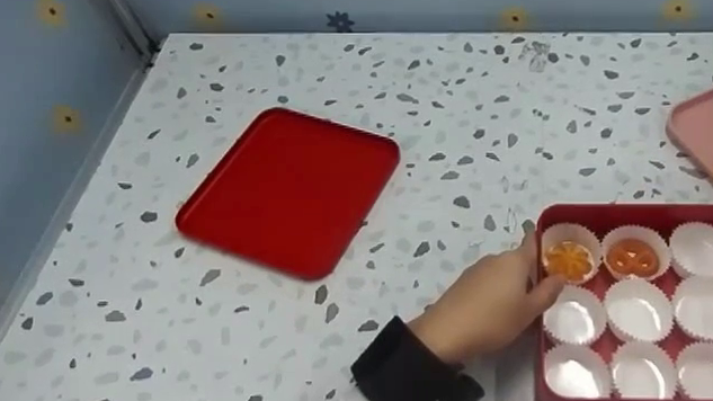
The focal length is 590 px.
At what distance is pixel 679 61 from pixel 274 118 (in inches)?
19.66

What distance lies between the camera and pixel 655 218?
1.685 ft

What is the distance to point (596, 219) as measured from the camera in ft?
1.726

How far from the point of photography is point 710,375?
1.418ft

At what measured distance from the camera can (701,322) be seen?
18.07 inches

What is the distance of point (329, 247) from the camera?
62.7 cm

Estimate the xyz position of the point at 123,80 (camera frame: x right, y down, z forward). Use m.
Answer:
(-0.308, -0.164, 0.911)

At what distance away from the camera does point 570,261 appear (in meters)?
0.536

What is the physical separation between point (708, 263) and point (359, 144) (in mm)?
398

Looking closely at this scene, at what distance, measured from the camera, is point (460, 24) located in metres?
0.780

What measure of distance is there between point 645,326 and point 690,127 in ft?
0.853

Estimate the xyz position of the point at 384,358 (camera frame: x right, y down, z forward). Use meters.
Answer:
(0.020, 0.110, 0.420)

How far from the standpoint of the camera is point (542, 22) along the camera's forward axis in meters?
0.754

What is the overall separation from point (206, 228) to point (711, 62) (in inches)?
24.30

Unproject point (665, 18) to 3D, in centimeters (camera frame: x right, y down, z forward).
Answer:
(39.6, -23.9, 70.5)

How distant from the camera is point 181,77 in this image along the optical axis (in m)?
0.831

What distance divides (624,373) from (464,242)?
203mm
